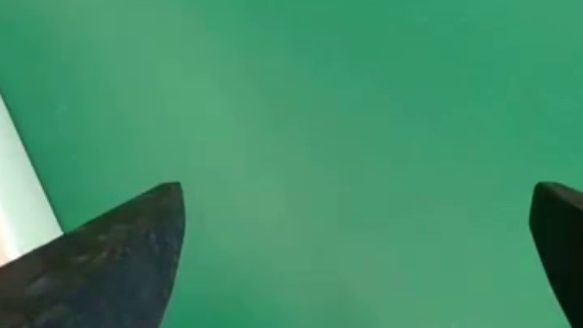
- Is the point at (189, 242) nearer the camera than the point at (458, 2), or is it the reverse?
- The point at (189, 242).
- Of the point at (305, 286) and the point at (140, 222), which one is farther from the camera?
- The point at (305, 286).
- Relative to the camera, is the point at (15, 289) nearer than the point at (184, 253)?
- Yes.
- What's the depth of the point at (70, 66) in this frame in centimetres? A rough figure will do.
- 23 centimeters.
